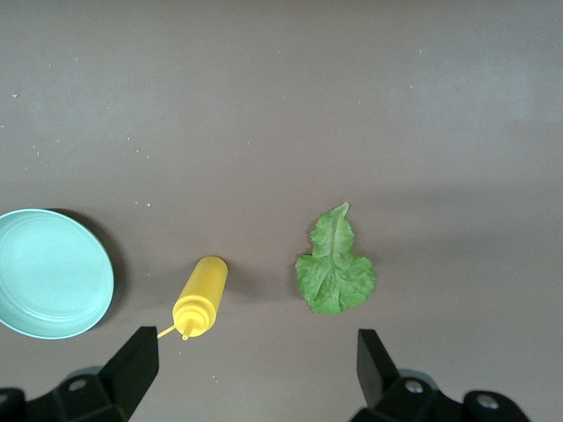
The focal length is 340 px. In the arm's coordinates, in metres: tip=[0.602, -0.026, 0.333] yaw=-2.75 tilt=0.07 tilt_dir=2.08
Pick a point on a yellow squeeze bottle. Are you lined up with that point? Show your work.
Yellow squeeze bottle: at (194, 311)
Going straight down, the gripper lands at: (271, 211)
Offset right in the image ≈ -0.080 m
Offset up in the image ≈ -0.079 m
Image right, in the arm's axes = (cos(yaw), sin(yaw)) = (cos(-2.75), sin(-2.75)) = (-0.924, -0.382)
Image up, in the arm's axes = (-sin(yaw), cos(yaw)) = (0.382, -0.924)
Move = offset right × image right + offset up × image up = -0.080 × (-0.924, -0.382) + (-0.079) × (0.382, -0.924) = (0.044, 0.104) m
Goal = tip + move = (0.602, -0.026) + (0.044, 0.104) = (0.646, 0.078) m
Distance to move = √(0.044² + 0.104²) = 0.113 m
Lined up (within 0.02 m)? 0.113 ≥ 0.02, so no
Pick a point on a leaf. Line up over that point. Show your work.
Leaf: at (337, 279)
Going straight down, the gripper lands at: (271, 211)
Offset right in the image ≈ 0.095 m
Offset up in the image ≈ -0.101 m
Image right, in the arm's axes = (cos(yaw), sin(yaw)) = (cos(-2.75), sin(-2.75)) = (-0.924, -0.382)
Image up, in the arm's axes = (-sin(yaw), cos(yaw)) = (0.382, -0.924)
Move = offset right × image right + offset up × image up = 0.095 × (-0.924, -0.382) + (-0.101) × (0.382, -0.924) = (-0.126, 0.057) m
Goal = tip + move = (0.602, -0.026) + (-0.126, 0.057) = (0.476, 0.031) m
Distance to move = √((-0.126)² + 0.057²) = 0.138 m
Already lined up (within 0.02 m)? 0.138 ≥ 0.02, so no
